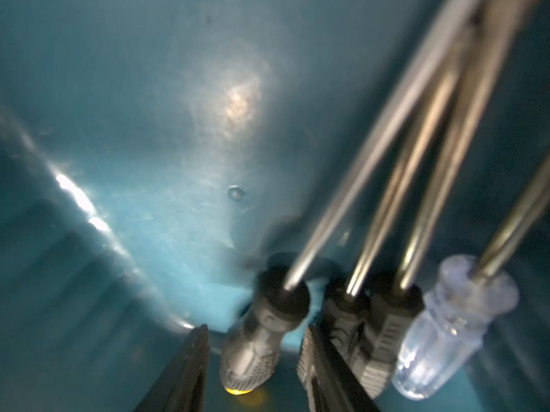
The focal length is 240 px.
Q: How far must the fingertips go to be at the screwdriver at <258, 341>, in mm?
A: 2 millimeters.
